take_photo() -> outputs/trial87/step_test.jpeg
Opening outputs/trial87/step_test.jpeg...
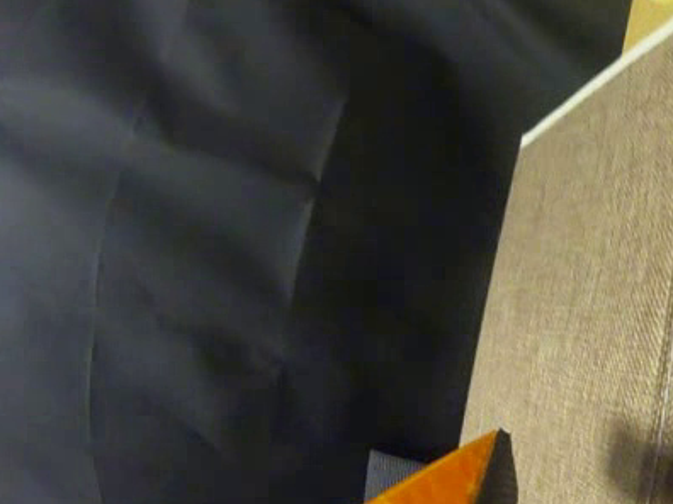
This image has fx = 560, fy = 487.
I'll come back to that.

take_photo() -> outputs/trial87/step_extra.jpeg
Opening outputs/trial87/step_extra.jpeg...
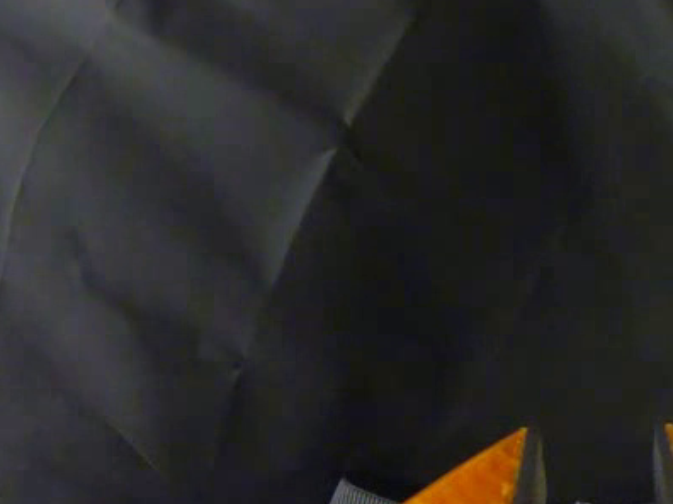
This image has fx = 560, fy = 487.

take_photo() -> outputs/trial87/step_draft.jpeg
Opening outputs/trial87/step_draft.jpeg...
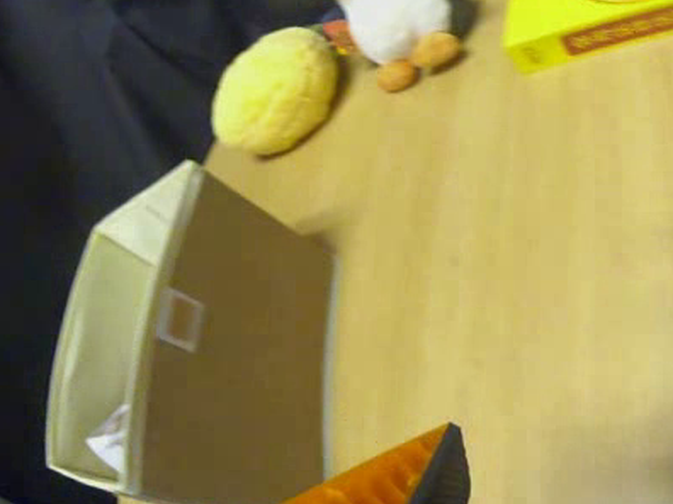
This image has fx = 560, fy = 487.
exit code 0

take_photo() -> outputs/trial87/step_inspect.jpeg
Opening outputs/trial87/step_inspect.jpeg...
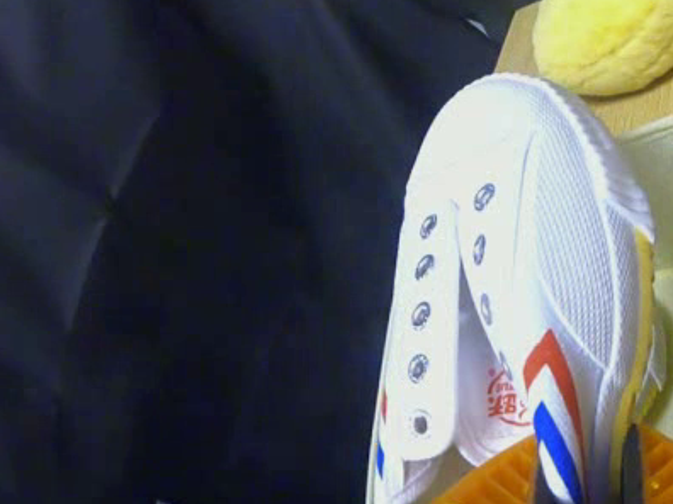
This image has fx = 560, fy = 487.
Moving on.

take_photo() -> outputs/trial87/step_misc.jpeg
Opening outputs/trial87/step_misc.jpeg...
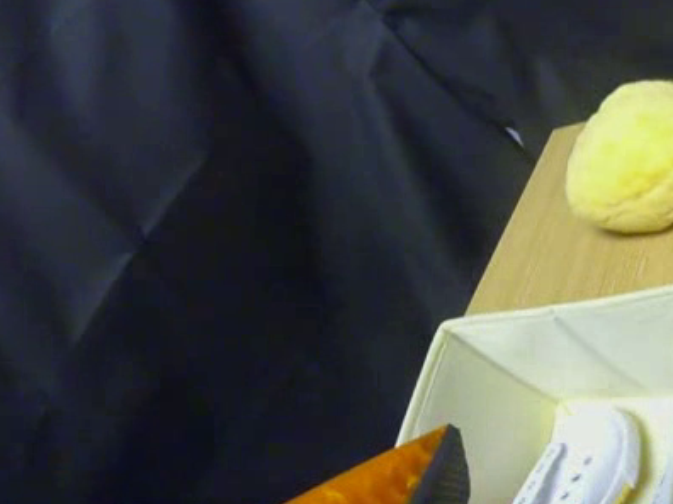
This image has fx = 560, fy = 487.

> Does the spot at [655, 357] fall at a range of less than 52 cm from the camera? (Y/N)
Y
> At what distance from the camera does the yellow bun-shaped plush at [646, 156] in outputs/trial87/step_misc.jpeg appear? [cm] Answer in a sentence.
The picture puts the yellow bun-shaped plush at [646, 156] in outputs/trial87/step_misc.jpeg at a depth of 45.5 cm.
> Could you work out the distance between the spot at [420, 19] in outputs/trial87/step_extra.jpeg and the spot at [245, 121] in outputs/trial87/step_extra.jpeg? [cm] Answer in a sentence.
The spot at [420, 19] in outputs/trial87/step_extra.jpeg and the spot at [245, 121] in outputs/trial87/step_extra.jpeg are 30.4 cm apart.
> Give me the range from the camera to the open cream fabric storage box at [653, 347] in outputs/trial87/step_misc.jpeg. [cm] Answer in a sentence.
The open cream fabric storage box at [653, 347] in outputs/trial87/step_misc.jpeg lies at roughly 31.2 cm from the camera.
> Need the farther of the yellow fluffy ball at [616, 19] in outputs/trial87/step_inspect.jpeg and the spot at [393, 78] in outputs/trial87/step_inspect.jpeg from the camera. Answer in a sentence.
Seen from the camera, of the yellow fluffy ball at [616, 19] in outputs/trial87/step_inspect.jpeg and the spot at [393, 78] in outputs/trial87/step_inspect.jpeg the further one is the spot at [393, 78] in outputs/trial87/step_inspect.jpeg.
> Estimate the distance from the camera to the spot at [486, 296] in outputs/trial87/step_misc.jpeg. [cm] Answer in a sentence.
From the look of it, the spot at [486, 296] in outputs/trial87/step_misc.jpeg is 68.2 cm from the camera.
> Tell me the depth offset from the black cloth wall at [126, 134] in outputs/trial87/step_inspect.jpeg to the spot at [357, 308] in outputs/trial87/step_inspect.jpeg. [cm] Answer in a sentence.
Along the optical axis, the spot at [357, 308] in outputs/trial87/step_inspect.jpeg is offset behind the black cloth wall at [126, 134] in outputs/trial87/step_inspect.jpeg by 22.5 cm.
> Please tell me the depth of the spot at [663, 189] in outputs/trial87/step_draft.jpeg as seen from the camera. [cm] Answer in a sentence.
The spot at [663, 189] in outputs/trial87/step_draft.jpeg lies at roughly 32.1 cm from the camera.
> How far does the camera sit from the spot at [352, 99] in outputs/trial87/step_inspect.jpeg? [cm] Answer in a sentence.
The distance from the camera to the spot at [352, 99] in outputs/trial87/step_inspect.jpeg is 109.6 cm.
